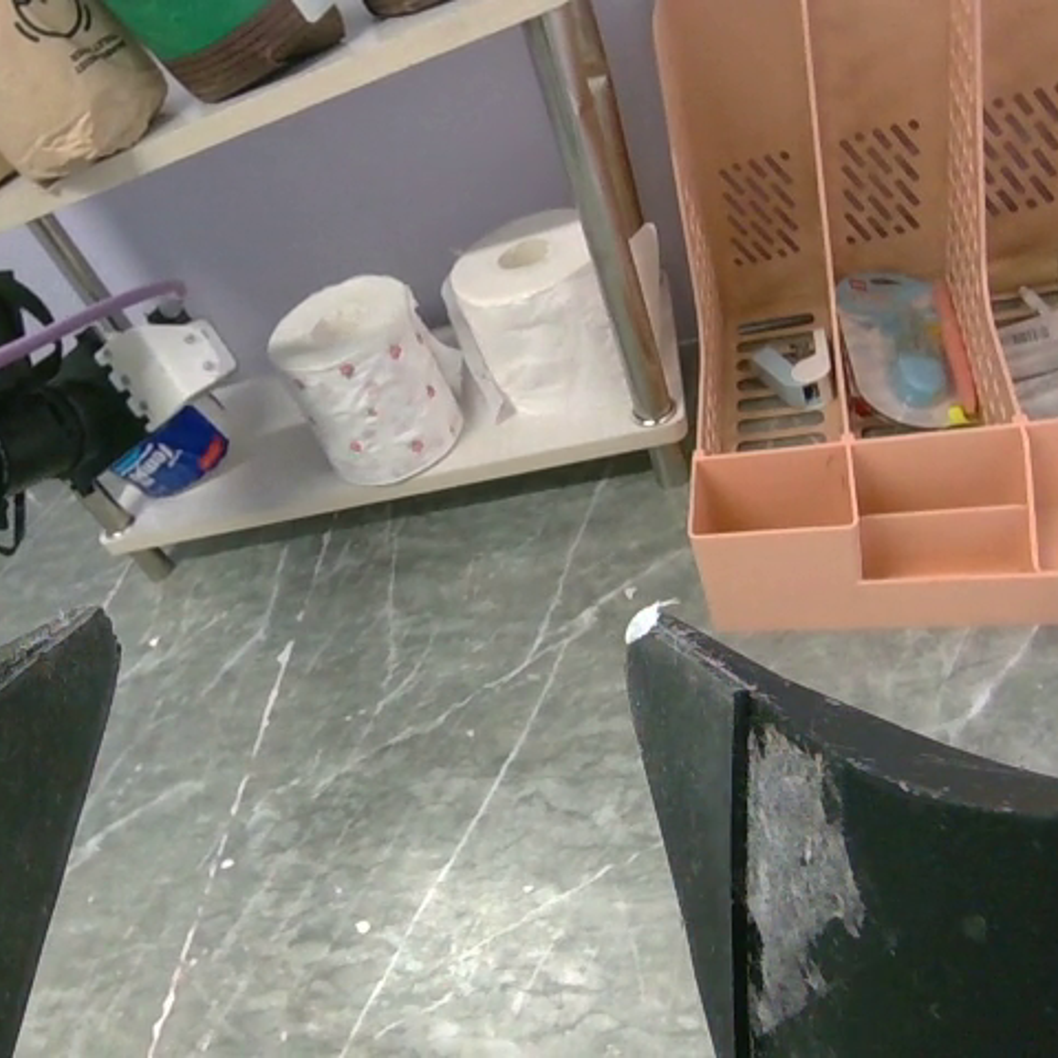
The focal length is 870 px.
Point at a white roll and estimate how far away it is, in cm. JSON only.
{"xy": [353, 351], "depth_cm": 57.5}
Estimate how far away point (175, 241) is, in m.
0.797
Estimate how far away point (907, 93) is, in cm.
56.7
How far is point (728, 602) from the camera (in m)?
0.507
